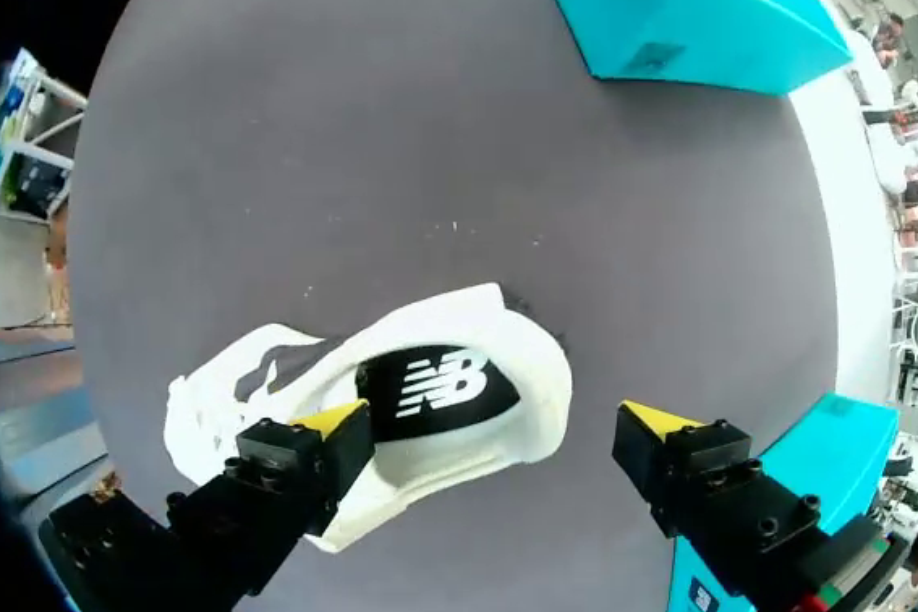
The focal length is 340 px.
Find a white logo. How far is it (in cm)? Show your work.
Pixel: (459, 382)
Opposite edges: (402, 391), (481, 371)
Span in pixels = sqrt((481 - 402)**2 + (391 - 371)**2) = 81 px
True span ~ 4.5 cm
Distance from the camera = focal length * true span / span in pixels = 340 * 4.5 / 81 = 18.9 cm
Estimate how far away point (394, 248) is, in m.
0.215
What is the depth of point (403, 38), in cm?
21.4
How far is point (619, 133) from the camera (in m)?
0.237
